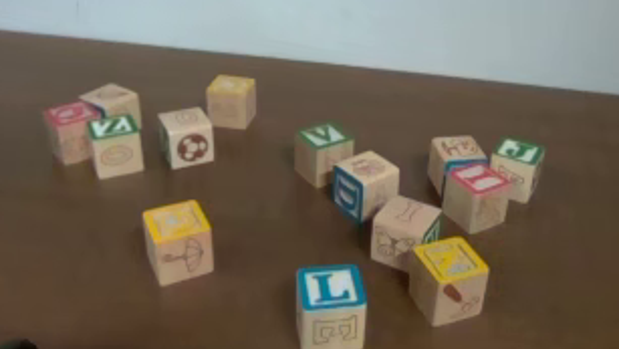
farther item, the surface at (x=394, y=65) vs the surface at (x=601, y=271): The surface at (x=394, y=65).
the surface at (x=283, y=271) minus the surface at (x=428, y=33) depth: -21.8cm.
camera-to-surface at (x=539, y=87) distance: 59.6cm.
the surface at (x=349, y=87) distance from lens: 58.2cm.
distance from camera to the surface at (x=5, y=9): 67.1cm.
